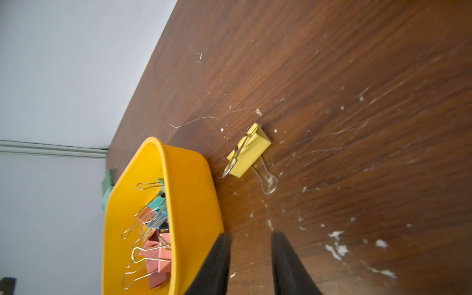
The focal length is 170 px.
**Question:** How far is the yellow binder clip displaced vertically from the end effector's aim, in the end effector frame in centimeters? Answer in a sentence.
**Answer:** In the eye-in-hand camera, the up/down gap between the gripper's aim and the yellow binder clip is 2.2cm up.

**Question:** Need the left-right offset of the yellow binder clip wrt the fingertips. Answer in centimeters. Answer in a sentence.
**Answer:** The off-center distance of the yellow binder clip from the gripper centerline is 1.1cm right.

**Question:** If the end effector wanted to touch the yellow box seen at (174, 164), how should it shift along each of its own axes in centimeters? Answer in a sentence.
**Answer:** The gripper-frame move from the fingertips to the yellow box seen at (174, 164) is 6.9cm left, 0.1cm up and 7.8cm forward.

**Question:** tcp to the yellow binder clip along the approach axis, how far
Answer in centimeters. Answer in a sentence.
**Answer:** In the pointing direction, the distance still to close between the jaws and the yellow binder clip is 8.0cm.

